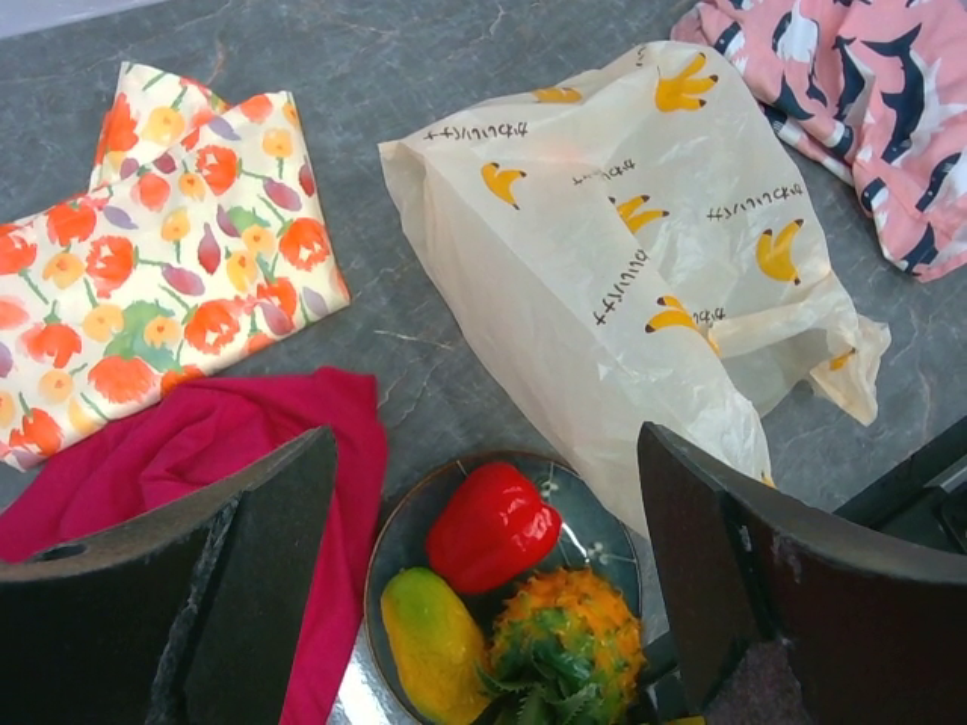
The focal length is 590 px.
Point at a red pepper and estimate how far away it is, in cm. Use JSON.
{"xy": [491, 523], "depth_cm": 40.2}
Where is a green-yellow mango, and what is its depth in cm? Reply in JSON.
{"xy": [426, 642], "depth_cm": 37.5}
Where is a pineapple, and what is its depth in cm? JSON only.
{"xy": [574, 642], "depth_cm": 35.3}
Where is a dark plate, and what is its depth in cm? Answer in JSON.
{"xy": [396, 529], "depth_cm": 43.9}
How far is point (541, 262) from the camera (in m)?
0.381
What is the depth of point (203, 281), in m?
0.449
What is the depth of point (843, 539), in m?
0.079
